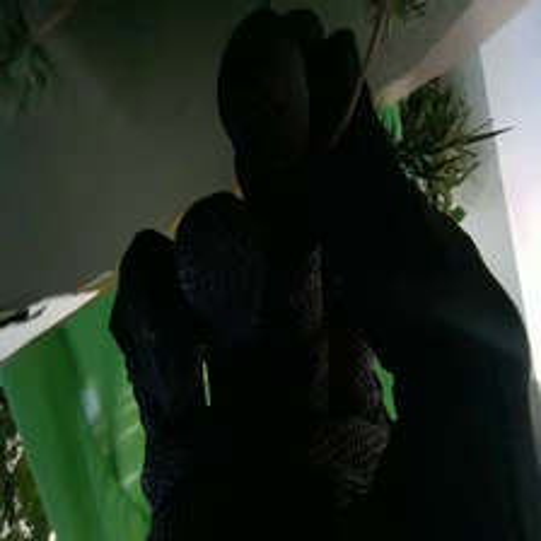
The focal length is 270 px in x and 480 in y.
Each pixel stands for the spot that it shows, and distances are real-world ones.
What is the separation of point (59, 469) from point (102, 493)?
0.623 feet

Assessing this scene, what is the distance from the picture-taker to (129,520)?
1.30 metres

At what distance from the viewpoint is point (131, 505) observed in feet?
4.28

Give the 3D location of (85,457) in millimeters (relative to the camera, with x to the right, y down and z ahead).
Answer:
(-863, 491, 1245)

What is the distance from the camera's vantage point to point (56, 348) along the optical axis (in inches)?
47.98

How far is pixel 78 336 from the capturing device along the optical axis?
1239 millimetres

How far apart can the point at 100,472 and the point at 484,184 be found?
3149 mm

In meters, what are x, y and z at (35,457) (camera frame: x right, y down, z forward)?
(-1.034, 0.463, 1.175)

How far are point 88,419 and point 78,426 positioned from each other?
4.2 centimetres

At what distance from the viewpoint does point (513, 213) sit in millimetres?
2389

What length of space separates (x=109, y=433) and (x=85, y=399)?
138mm

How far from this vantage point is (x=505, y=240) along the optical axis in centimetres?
240.9

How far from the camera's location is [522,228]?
7.749 ft

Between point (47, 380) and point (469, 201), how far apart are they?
3.24 meters

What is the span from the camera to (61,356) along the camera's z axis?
122.3cm

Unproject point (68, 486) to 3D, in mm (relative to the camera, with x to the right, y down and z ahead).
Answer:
(-925, 556, 1223)

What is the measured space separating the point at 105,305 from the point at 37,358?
0.987 ft

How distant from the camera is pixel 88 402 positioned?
49.14 inches
